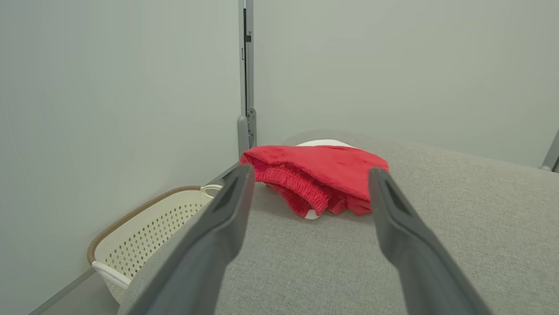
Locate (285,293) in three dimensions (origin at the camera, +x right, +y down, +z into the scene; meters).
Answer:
(0.006, 0.125, 0.261)

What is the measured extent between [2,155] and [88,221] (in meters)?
0.20

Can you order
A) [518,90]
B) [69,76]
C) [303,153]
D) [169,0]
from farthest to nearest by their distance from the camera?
1. [518,90]
2. [169,0]
3. [69,76]
4. [303,153]

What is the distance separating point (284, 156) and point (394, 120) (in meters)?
0.69

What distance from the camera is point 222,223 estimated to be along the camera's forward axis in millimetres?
79

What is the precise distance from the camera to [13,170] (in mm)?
462

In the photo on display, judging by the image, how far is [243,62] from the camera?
961mm

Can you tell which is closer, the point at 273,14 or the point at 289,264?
the point at 289,264

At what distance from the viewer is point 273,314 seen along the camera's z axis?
247 mm

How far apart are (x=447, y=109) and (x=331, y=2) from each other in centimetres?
47.7

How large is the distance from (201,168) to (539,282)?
2.633ft

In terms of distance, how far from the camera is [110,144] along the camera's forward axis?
603 mm

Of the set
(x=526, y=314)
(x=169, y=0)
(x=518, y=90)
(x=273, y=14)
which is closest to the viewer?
(x=526, y=314)

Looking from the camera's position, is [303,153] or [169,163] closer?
[303,153]

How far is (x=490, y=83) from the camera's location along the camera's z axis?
29.46 inches

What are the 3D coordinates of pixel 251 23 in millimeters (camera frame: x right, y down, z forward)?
(-96, -460, 991)

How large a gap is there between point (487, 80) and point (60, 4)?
968mm

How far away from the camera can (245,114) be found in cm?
112.1

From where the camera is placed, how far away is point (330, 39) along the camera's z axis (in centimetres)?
89.7

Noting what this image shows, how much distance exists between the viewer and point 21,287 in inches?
19.98

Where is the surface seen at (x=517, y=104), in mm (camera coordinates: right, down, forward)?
(661, -149, 737)

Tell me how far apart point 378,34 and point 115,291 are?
2.985ft

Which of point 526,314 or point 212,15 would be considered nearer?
point 526,314
